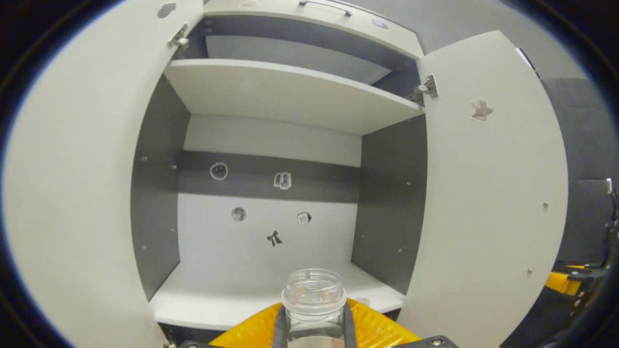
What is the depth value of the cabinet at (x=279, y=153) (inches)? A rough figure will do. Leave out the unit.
22
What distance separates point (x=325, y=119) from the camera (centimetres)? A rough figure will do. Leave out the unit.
54
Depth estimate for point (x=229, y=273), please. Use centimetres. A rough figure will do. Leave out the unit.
45
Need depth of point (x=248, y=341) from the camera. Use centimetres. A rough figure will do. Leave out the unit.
7
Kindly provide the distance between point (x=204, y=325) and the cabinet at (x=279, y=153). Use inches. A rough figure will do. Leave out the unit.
19
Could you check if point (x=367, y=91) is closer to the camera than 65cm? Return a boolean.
true
